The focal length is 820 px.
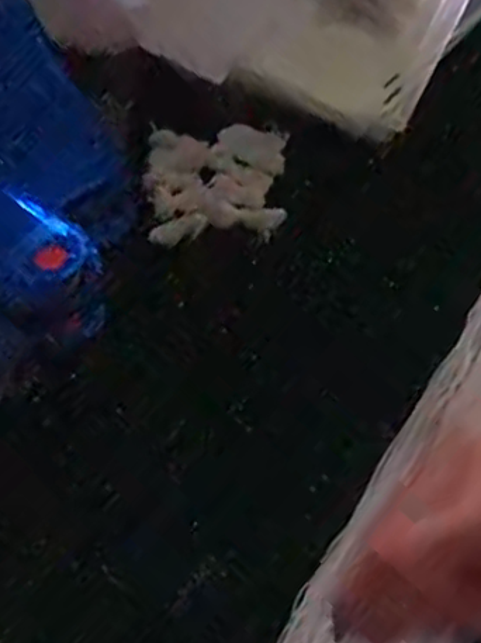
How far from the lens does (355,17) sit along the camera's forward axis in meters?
0.472

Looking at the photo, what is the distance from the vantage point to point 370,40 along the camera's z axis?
0.464 m

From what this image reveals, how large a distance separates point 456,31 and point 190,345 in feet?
0.771

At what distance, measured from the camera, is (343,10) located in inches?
18.74

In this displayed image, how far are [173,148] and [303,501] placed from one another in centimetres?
20.9

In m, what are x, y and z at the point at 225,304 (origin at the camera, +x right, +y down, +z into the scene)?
(-0.008, -0.009, 0.445)

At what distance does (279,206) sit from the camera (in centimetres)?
44.7

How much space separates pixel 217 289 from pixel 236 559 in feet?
0.458

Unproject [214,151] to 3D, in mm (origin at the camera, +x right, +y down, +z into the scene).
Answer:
(-15, -98, 464)

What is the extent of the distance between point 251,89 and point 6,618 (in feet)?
0.978

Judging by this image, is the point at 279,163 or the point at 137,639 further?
the point at 279,163

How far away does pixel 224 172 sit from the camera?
45.9cm

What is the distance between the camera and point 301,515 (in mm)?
437

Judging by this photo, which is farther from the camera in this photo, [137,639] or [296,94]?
[296,94]

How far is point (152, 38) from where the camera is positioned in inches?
17.50

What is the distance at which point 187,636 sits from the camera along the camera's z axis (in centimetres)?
40.5

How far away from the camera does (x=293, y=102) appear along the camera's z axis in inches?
17.92

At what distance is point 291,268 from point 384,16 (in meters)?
0.165

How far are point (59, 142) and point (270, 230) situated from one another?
13.0 centimetres

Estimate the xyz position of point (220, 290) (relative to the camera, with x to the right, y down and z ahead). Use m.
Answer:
(-0.011, -0.017, 0.444)
